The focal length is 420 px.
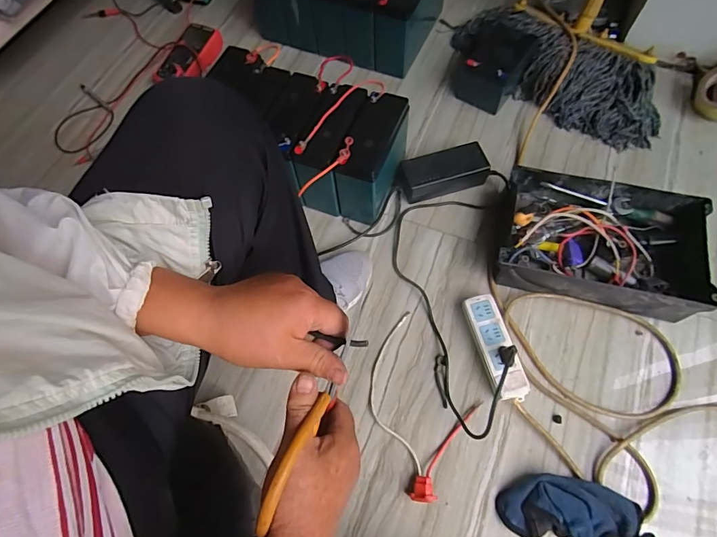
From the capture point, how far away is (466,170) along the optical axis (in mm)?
833

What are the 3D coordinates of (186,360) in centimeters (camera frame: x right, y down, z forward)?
(-15.4, 8.2, 37.7)

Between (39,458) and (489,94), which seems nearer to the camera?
(39,458)

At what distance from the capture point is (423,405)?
2.267 ft

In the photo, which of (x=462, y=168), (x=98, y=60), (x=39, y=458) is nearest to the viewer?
(x=39, y=458)

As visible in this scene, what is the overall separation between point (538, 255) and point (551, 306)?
0.09m

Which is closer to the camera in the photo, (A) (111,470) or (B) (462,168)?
(A) (111,470)

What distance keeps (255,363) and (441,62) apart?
97.2 centimetres

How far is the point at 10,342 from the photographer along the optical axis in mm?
207

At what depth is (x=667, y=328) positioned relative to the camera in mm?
729

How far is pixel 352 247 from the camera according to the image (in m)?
0.80

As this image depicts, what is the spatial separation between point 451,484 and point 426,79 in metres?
0.88

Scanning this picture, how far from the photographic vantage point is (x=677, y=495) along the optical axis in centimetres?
62.8

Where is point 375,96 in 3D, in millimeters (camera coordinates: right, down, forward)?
(31, -312, 764)

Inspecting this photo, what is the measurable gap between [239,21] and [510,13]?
2.328ft

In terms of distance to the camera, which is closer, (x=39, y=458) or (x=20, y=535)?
(x=20, y=535)

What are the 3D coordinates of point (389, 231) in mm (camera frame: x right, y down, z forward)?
(61, -73, 833)

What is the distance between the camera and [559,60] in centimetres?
91.1

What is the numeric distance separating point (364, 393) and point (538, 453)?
28.4cm

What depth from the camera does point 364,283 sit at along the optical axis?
0.77 meters

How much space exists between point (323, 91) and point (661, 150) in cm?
72.1

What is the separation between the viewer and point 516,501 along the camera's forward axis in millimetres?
612

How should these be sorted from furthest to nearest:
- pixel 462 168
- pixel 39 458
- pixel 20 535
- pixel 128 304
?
pixel 462 168 → pixel 128 304 → pixel 39 458 → pixel 20 535
